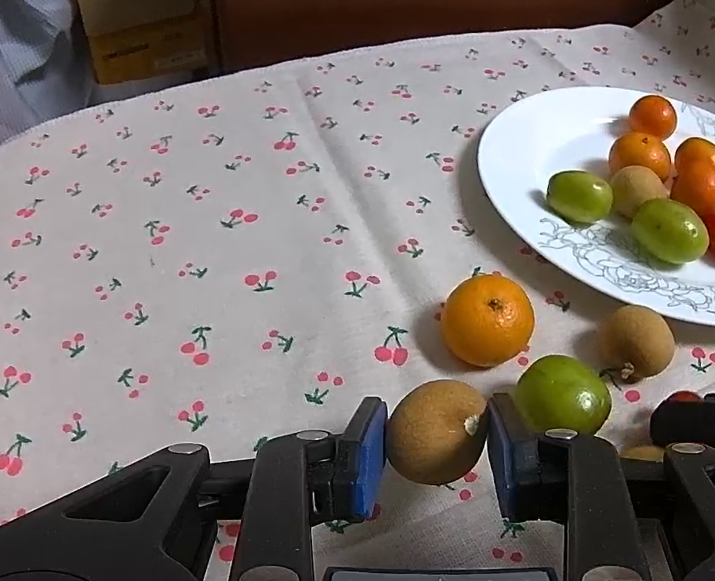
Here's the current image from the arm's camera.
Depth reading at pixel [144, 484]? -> about 9.1 cm
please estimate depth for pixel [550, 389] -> about 17.7 cm
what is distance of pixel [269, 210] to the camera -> about 28.3 cm
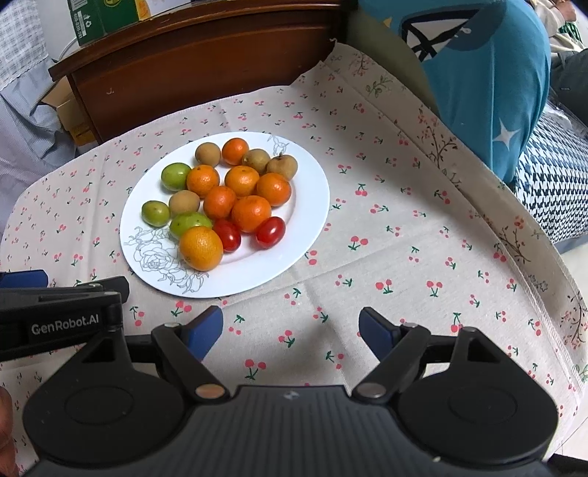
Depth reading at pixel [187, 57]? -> about 31.8 cm
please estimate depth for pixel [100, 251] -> about 23.2 cm
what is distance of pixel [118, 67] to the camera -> about 29.3 cm
